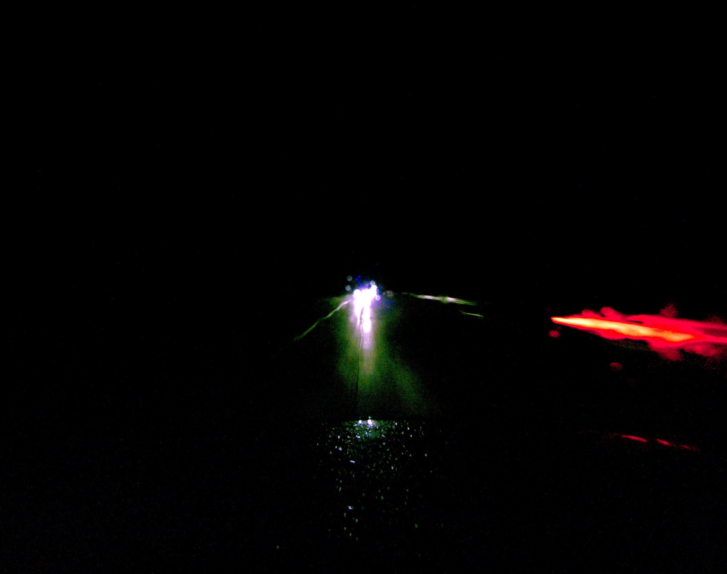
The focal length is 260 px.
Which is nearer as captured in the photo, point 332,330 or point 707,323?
point 707,323

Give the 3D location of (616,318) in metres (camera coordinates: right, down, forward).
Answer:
(3.20, 0.36, 3.25)

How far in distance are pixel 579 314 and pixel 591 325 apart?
0.34 m

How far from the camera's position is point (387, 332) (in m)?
9.48

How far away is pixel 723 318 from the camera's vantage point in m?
2.65

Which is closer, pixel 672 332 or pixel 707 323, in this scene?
pixel 707 323

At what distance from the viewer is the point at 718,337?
7.91ft

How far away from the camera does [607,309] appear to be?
3.46 metres

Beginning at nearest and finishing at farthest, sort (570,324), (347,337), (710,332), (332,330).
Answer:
(710,332)
(570,324)
(347,337)
(332,330)

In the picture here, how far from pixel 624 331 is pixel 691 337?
2.10 ft

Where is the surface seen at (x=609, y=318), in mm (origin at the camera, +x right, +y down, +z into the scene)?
(3250, 386, 3395)

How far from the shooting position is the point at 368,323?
1206 centimetres

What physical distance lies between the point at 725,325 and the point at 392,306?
19.1 metres

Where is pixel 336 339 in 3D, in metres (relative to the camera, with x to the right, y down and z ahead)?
(-0.92, 1.65, 8.47)

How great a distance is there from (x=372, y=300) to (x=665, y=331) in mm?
29431

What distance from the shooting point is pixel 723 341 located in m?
2.28

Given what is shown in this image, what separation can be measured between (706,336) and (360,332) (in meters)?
7.93

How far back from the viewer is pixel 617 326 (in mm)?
3134

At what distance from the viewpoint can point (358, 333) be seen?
935 centimetres

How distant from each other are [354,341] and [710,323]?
6.67 metres

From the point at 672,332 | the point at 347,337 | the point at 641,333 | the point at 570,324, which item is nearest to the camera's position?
the point at 672,332

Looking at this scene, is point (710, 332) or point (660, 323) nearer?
point (710, 332)

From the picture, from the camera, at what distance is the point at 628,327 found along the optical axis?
3071 mm
